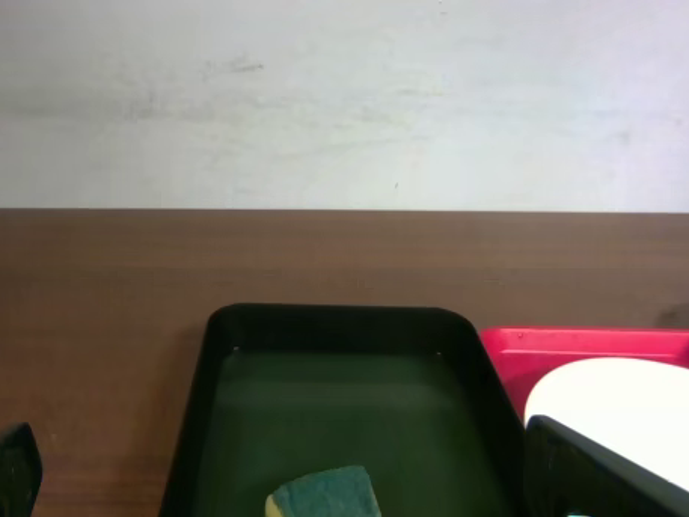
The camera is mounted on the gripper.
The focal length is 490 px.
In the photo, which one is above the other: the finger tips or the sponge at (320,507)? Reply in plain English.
The finger tips appear above the sponge at (320,507) in the photo.
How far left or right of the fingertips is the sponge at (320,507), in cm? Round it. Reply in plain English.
To line the gripper up with the sponge at (320,507), it needs to move 2 cm right.
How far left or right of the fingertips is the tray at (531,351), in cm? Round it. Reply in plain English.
To line the gripper up with the tray at (531,351), it needs to move 19 cm right.
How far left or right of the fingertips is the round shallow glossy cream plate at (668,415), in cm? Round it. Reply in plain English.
To line the gripper up with the round shallow glossy cream plate at (668,415), it needs to move 25 cm right.
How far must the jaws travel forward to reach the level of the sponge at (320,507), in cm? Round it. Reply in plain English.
For the fingertips to be even with the sponge at (320,507), the arm must advance 9 cm.
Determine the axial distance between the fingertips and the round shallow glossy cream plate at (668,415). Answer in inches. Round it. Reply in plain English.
Along the tool axis, the round shallow glossy cream plate at (668,415) sits beyond the tool tip by 7 in.
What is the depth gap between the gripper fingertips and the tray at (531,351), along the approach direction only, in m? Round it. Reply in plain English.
Measured along the approach axis, the fingertips are short of the tray at (531,351) by 0.24 m.
